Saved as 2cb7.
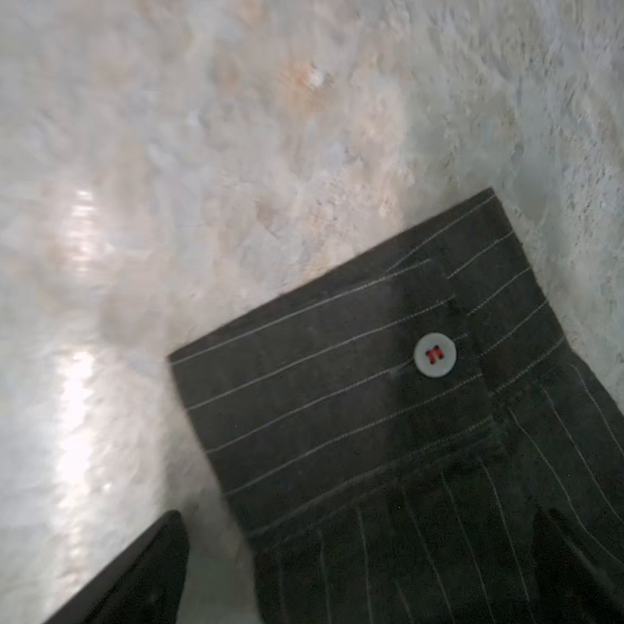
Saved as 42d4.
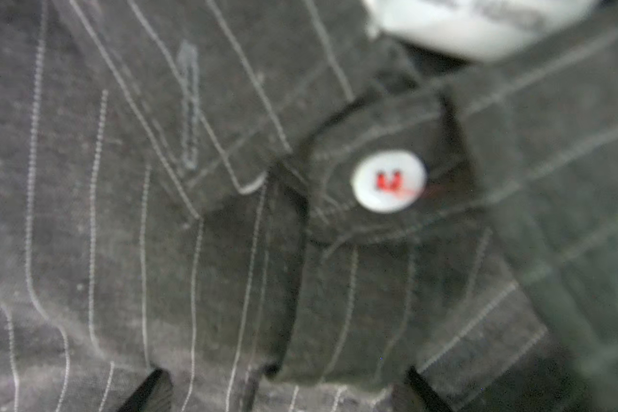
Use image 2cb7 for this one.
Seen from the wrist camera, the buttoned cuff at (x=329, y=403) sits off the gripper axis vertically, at 2.1 centimeters up.
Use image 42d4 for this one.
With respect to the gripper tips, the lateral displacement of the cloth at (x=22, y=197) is 6.5 centimeters to the left.
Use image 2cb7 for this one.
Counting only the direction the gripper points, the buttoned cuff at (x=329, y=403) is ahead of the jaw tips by 2.1 centimeters.
